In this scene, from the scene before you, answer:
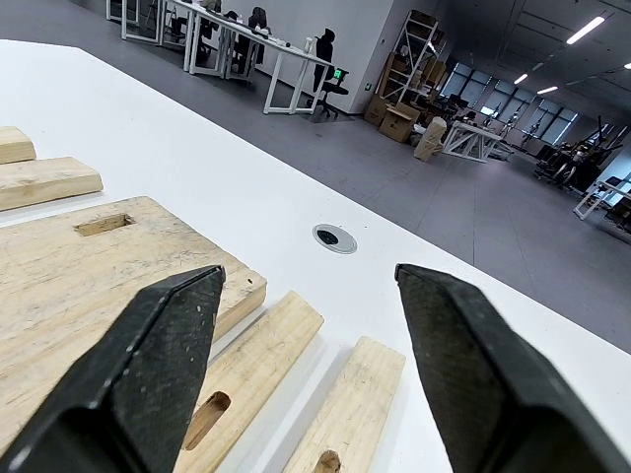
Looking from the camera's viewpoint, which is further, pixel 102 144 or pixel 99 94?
pixel 99 94

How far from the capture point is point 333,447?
15.6 centimetres

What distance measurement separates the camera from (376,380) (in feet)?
0.649

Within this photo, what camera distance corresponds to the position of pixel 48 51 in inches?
20.62

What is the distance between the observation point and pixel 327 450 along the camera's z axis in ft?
0.505

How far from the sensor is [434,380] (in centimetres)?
7.6

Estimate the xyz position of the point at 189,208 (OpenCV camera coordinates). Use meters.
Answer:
(-0.127, -0.048, 0.309)

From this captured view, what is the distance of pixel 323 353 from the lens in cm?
22.5

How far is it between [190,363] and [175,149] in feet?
1.294

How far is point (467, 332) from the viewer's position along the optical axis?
6.2cm

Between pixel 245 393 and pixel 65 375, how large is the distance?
12.1cm

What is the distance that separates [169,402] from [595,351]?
480 mm

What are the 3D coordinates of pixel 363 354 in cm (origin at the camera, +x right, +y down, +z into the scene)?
(3.6, 7.1, 21.2)

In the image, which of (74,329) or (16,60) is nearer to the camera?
(74,329)

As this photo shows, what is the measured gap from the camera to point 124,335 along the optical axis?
0.060m

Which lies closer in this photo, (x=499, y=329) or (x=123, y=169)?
(x=499, y=329)

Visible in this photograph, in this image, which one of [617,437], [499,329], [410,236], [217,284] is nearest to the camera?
[499,329]

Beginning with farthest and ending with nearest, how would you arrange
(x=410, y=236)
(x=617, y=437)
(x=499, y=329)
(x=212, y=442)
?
1. (x=410, y=236)
2. (x=617, y=437)
3. (x=212, y=442)
4. (x=499, y=329)

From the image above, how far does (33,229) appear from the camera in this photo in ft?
0.618

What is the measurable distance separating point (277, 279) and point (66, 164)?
0.209m

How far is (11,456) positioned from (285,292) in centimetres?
22.1

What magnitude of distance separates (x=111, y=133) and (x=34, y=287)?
11.55 inches

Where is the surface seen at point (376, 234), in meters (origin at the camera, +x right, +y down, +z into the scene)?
(0.087, -0.029, 0.409)
